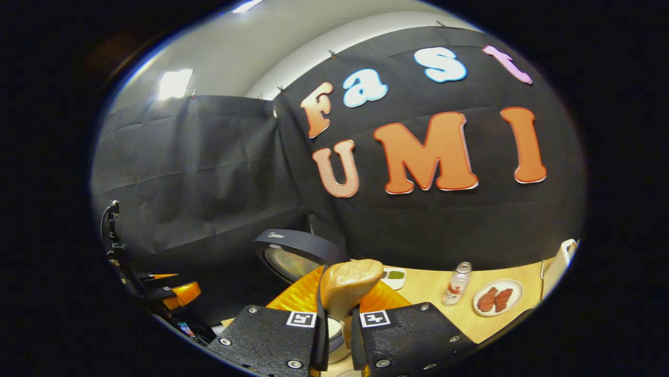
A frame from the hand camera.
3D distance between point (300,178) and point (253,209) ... 15.2 in.
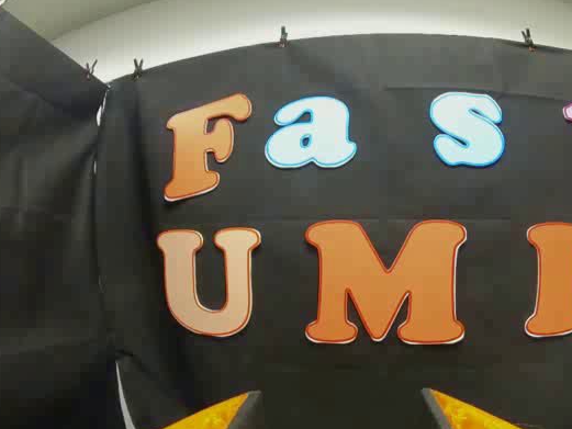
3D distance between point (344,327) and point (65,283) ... 31.5 in.
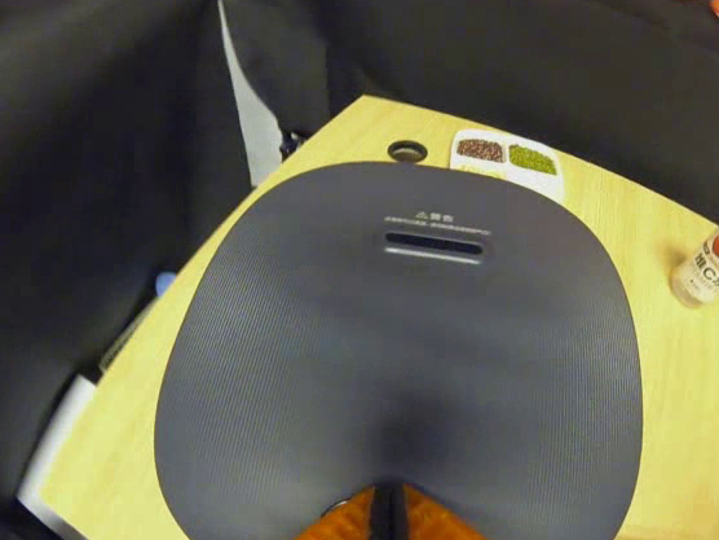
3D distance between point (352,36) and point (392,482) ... 33.9 in.
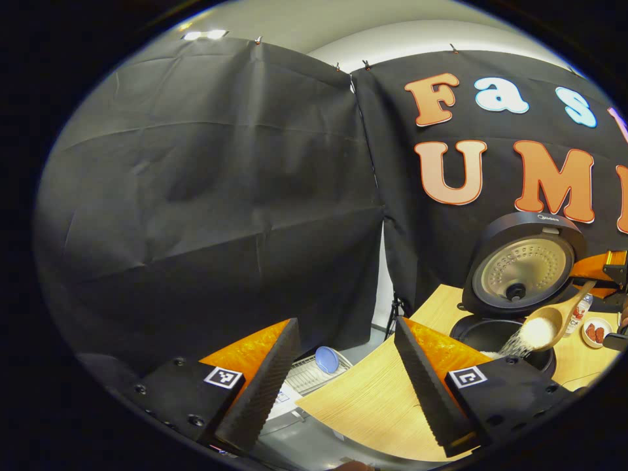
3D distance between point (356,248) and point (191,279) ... 28.0 in.
